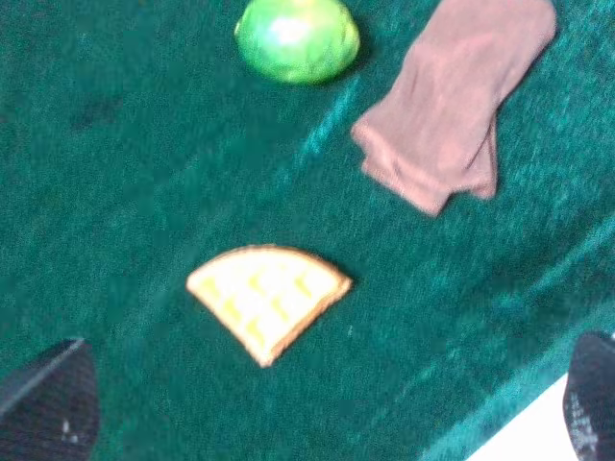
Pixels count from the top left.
(1) Measured only along the gripper's pointing direction, how far away from the fingertips is the waffle wedge, in cm? Format: JSON
Solution: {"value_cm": 26.1}
(2) lateral offset of the waffle wedge from the gripper fingers, in cm? Format: JSON Count right as positive.
Solution: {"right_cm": -3.3}
